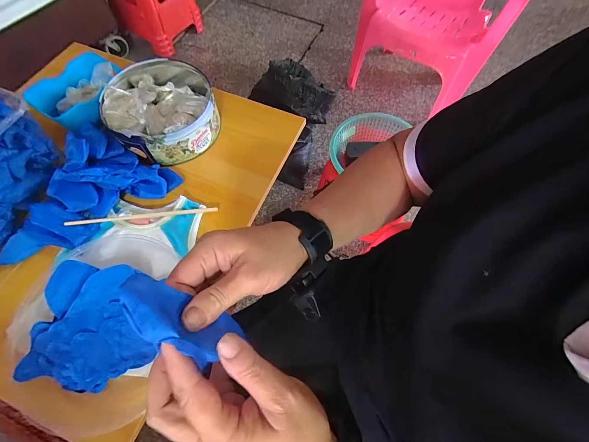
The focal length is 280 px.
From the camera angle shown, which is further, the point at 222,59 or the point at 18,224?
the point at 222,59

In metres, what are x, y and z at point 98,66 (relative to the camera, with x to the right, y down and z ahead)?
(-0.355, -0.280, 0.507)

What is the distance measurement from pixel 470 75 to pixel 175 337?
3.767ft

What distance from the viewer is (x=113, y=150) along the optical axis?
1.541 ft

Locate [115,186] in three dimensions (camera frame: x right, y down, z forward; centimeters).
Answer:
(-28.3, -5.5, 44.3)

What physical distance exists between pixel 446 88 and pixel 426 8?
1.053 ft

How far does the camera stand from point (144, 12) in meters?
1.124

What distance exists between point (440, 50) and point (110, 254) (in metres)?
1.110

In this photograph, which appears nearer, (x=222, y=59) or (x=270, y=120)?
(x=270, y=120)

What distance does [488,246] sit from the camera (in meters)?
0.205

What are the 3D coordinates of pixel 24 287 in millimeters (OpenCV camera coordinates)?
(-402, 99, 418)

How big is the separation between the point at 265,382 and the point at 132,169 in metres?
0.416

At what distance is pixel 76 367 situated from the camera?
0.353m

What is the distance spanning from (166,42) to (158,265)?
1.225 meters

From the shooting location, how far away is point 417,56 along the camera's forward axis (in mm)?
954

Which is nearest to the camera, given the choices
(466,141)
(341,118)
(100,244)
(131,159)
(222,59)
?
(466,141)

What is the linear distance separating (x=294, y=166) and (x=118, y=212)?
65.6 centimetres

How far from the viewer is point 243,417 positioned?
0.187 metres

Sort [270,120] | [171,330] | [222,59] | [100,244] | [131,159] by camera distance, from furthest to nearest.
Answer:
[222,59]
[270,120]
[131,159]
[100,244]
[171,330]

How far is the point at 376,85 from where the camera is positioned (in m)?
1.224

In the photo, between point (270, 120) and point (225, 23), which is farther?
point (225, 23)

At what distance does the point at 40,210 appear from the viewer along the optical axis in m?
0.427

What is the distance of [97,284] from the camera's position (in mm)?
392
